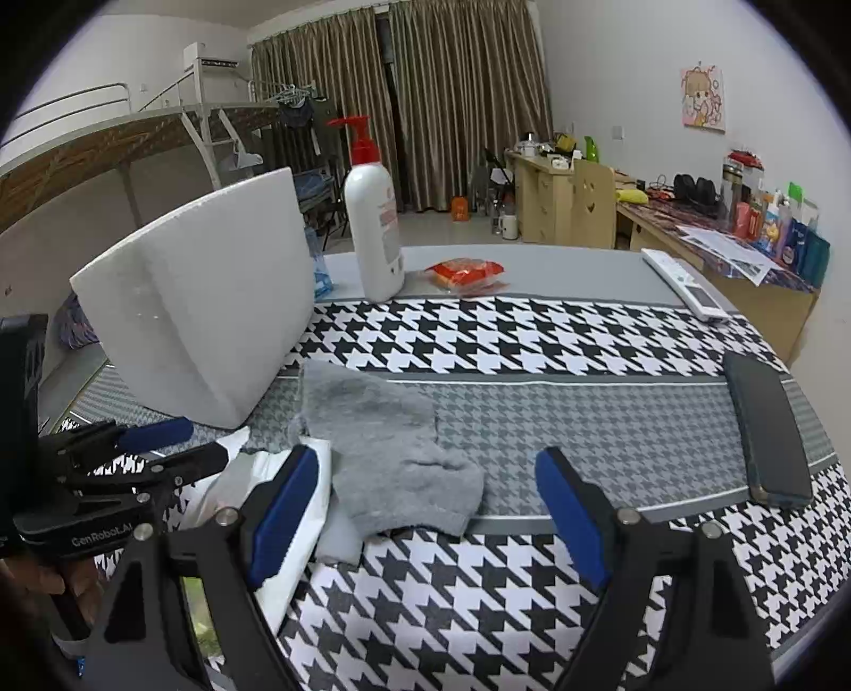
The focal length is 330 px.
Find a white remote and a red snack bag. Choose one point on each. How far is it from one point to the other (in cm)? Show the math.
White remote: at (698, 301), depth ≈ 27.2 cm
Red snack bag: at (462, 277), depth ≈ 32.8 cm
Gap in the image plane ≈ 27.6 cm
Depth gap = 32.8 − 27.2 = 5.6 cm
Total distance = √(gap in the image plane² + depth gap²) = √(27.6² + 5.6²) = 28.2 cm
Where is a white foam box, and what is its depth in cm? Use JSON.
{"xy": [199, 303], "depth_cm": 16.9}
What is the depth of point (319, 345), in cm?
29.6
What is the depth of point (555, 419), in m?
0.202
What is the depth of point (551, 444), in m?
0.187
